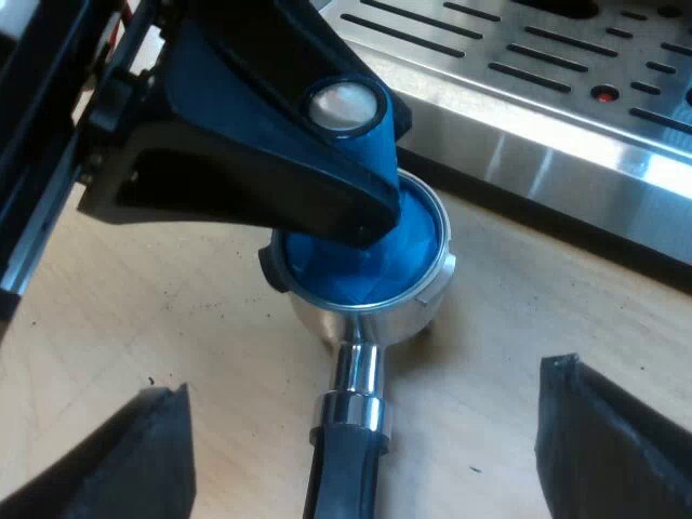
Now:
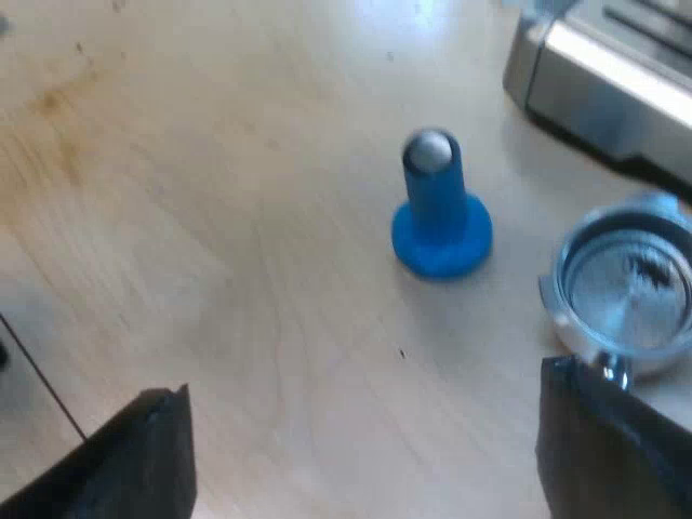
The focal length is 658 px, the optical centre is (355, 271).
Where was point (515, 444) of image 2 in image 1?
[278, 465]
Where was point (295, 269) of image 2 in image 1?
[23, 310]
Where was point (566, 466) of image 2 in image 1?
on the gripper
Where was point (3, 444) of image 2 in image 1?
out of view
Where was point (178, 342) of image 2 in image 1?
out of view
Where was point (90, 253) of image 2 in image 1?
out of view
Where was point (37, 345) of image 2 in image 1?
out of view
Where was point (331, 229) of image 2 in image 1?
[69, 262]
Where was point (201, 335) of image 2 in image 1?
out of view
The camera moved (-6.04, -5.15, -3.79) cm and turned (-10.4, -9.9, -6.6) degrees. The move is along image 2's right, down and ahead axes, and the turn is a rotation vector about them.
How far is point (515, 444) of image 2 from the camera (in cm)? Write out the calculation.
Same point in image 1: (278, 465)
Lens distortion: small
With the camera's turn undone = (278, 465) rotated by (10.4, 9.9, 6.6) degrees = (379, 336)
Shift in x = 379 − 515 = -136 px
Pixels from centre = 379 − 355 = 24 px
Depth = (focal length × move right − pixels from centre × move ahead) / shift = (658 × (-6.04) − 24 × (-3.79)) / (-136) = (-3974.32 − (-90.96)) / (-136) = -3883.36 / (-136) = 28.6 cm
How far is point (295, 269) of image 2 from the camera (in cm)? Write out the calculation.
Same point in image 1: (23, 310)
Lens distortion: small
With the camera's turn undone = (23, 310) rotated by (10.4, 9.9, 6.6) degrees = (157, 161)
Shift in x = 157 − 295 = -138 px
Pixels from centre = 157 − 355 = -198 px
Depth = (focal length × move right − pixels from centre × move ahead) / shift = (658 × (-6.04) − (-198) × (-3.79)) / (-138) = (-3974.32 − 750.42) / (-138) = -4724.74 / (-138) = 34.2 cm
